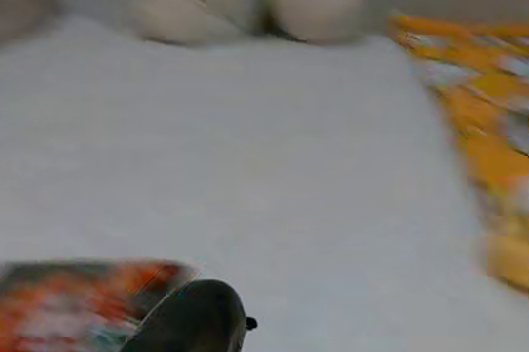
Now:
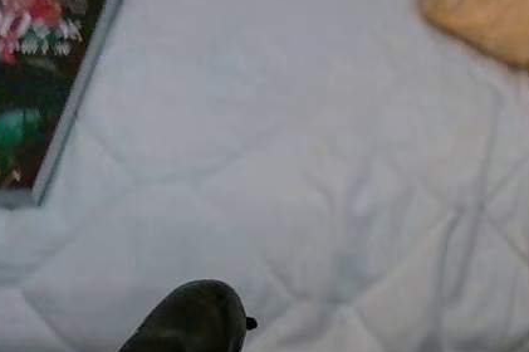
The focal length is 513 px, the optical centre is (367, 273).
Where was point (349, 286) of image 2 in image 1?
out of view
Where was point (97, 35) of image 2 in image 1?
hidden
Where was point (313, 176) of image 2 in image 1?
out of view
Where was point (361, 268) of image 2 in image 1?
out of view
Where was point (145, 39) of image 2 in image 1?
hidden
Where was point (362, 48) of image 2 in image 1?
[430, 318]
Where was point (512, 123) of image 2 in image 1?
out of view
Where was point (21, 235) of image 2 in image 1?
out of view
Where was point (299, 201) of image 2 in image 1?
out of view
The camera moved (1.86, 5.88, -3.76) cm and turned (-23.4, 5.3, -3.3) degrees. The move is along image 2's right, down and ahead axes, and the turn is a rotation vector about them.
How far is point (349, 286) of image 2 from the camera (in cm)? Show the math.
Same point in image 1: out of view, so can't triangulate
Depth by eye: about 32.7 cm
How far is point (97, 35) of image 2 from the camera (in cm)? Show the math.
Same point in image 1: hidden, so can't triangulate
Depth by eye: about 35.9 cm
